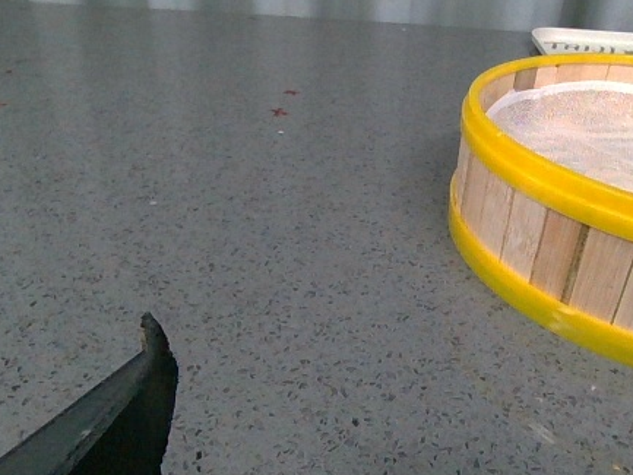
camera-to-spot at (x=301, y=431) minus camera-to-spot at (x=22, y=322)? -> -4.7 cm
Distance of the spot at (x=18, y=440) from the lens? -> 19.0 cm
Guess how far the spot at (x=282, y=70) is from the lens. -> 53.6 cm
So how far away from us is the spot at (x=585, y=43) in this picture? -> 64.1 cm
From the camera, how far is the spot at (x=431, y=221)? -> 30.6 cm
